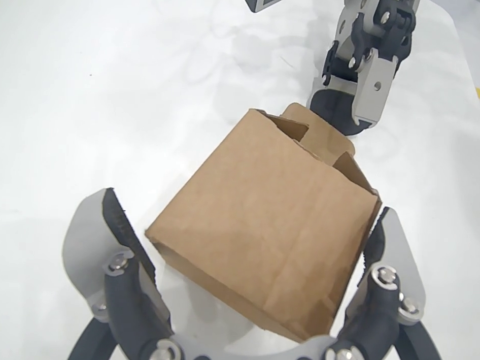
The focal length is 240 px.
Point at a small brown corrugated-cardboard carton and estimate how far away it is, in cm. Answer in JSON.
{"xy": [270, 226], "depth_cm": 10.4}
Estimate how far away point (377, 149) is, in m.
0.251
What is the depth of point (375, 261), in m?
0.094
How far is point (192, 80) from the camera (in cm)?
22.1
